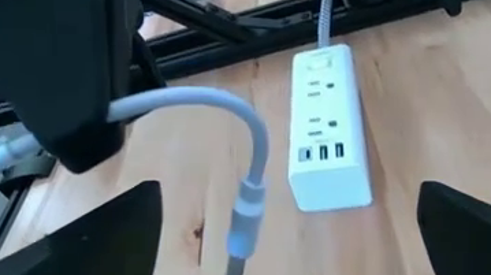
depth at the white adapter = 27.2 centimeters.
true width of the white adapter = 4.8 centimeters.
